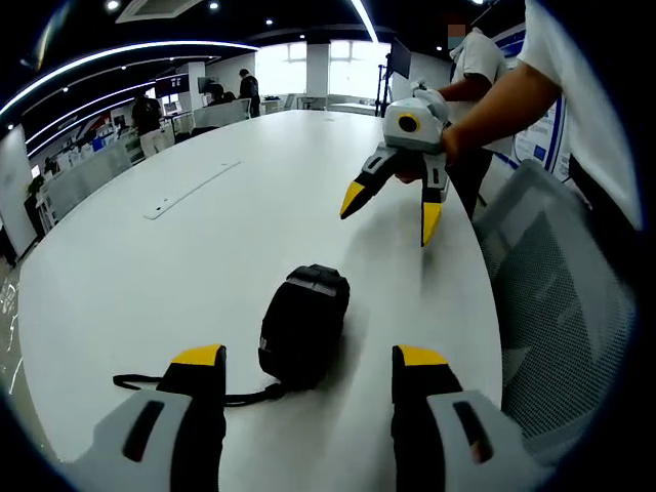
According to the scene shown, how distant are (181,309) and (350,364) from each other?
182mm

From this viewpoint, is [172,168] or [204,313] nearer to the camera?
[204,313]

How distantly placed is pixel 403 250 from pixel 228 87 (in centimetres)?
711.6

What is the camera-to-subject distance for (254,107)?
336.2cm

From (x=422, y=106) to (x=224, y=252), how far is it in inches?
12.16

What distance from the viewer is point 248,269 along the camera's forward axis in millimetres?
246

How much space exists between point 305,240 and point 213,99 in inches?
135.15

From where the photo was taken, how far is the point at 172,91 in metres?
2.125

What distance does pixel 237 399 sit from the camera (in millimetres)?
131

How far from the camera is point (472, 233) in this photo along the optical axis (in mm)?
324

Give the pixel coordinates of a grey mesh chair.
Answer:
(559, 297)

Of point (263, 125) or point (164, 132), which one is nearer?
point (263, 125)

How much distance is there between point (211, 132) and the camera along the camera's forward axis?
936 mm

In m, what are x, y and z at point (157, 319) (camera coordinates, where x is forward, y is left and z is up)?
(0.182, 0.179, -0.076)

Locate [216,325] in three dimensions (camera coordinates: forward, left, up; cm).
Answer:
(18.8, 10.1, -7.4)

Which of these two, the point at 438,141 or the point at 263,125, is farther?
the point at 263,125

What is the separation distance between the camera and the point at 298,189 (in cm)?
40.2

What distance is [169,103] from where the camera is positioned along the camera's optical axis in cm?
227.5
